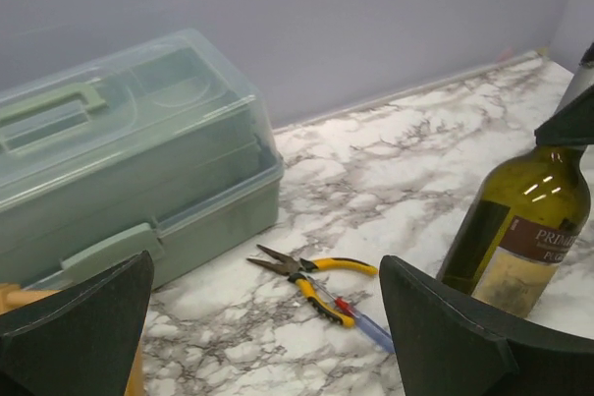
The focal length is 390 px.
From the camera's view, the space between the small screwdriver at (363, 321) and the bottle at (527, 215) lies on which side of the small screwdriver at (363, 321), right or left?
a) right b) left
a

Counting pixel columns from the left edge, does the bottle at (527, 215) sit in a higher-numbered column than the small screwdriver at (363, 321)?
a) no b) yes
b

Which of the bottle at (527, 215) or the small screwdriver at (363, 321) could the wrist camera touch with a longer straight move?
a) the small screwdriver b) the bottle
a

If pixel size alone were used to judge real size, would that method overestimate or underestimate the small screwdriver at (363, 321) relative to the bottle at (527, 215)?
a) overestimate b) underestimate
b

